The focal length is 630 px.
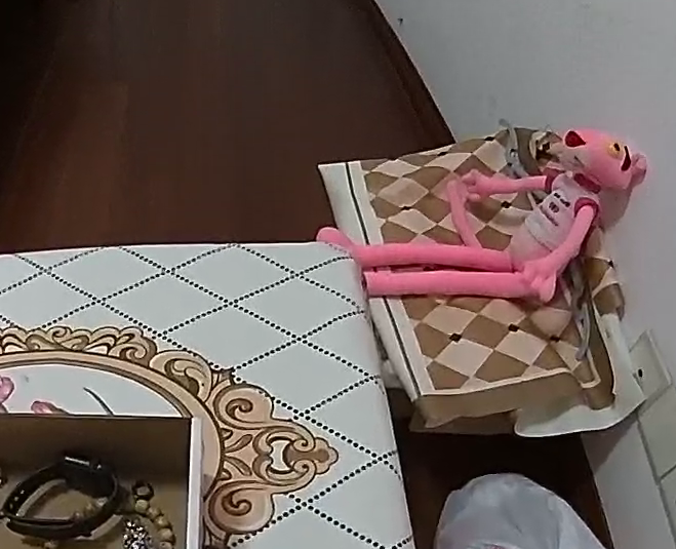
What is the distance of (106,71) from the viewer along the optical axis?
1.628m

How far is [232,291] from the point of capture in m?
0.505

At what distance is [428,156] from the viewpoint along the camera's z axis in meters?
1.017

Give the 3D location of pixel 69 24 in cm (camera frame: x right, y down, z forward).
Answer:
(-84.3, -87.5, 185.7)

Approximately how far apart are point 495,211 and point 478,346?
0.262m

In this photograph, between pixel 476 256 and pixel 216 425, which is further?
pixel 476 256

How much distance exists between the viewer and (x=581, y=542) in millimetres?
677

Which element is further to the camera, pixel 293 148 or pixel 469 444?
pixel 293 148

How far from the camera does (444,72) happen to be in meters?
1.444

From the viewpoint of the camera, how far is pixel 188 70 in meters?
1.658

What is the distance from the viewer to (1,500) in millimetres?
351

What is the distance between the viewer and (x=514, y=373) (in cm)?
76.8

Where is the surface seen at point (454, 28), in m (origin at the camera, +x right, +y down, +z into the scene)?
(0.269, -0.569, 1.354)

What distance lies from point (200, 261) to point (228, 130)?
3.304ft

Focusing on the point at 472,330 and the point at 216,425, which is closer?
the point at 216,425

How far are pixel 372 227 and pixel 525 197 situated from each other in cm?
25.5

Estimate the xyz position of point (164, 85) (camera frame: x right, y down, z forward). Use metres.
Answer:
(-0.439, -0.516, 1.589)

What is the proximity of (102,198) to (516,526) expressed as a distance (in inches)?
39.37

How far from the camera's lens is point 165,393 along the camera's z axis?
0.430 metres

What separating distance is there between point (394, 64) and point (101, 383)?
156.2 centimetres

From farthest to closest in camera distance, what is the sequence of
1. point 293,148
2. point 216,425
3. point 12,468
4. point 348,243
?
point 293,148 → point 348,243 → point 216,425 → point 12,468

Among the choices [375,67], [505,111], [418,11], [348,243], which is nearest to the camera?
[348,243]

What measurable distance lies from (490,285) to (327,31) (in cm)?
137.7
